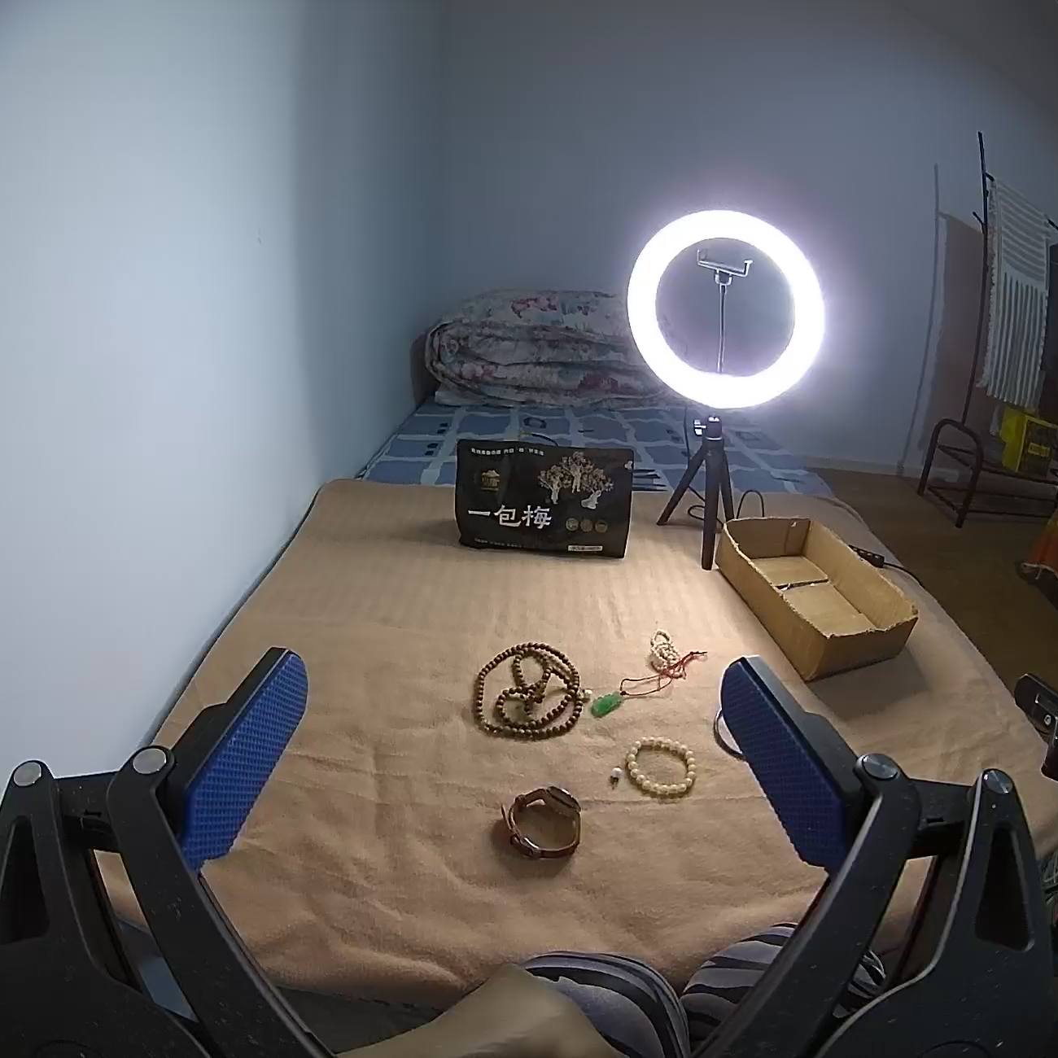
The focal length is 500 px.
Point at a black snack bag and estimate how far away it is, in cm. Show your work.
Location: (522, 494)
Edge pixels: (455, 490), (630, 503)
Span in the image = sqrt((630 - 455)^2 + (503 - 490)^2) = 175 px
Real span ≈ 23.7 cm
Depth = focal length * real span / span in the image = 500 * 23.7 / 175 = 67.7 cm
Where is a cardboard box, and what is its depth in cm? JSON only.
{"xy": [834, 615], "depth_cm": 53.2}
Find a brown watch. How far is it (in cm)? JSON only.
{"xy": [554, 798], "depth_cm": 33.8}
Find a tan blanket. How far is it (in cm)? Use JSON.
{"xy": [369, 876], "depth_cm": 28.1}
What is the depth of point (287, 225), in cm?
59.0
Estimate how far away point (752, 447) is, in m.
1.19
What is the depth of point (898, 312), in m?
1.59
